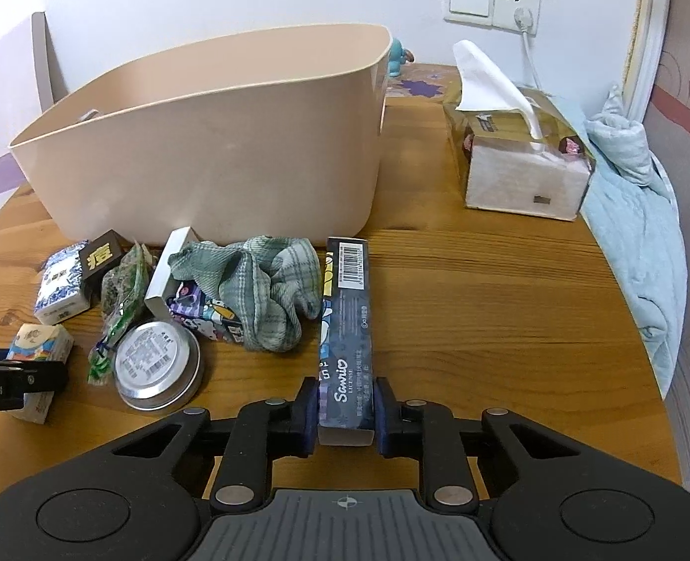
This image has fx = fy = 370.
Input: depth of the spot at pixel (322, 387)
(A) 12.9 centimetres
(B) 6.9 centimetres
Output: A
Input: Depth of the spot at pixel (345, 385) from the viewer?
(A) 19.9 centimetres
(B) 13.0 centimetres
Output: B
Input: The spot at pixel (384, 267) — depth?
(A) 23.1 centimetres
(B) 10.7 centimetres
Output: A
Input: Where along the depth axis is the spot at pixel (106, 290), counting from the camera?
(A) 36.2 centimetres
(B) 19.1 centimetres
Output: B
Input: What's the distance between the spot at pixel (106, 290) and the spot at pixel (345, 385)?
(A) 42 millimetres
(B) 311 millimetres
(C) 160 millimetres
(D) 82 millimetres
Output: C
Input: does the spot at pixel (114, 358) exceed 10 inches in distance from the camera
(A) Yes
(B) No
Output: B
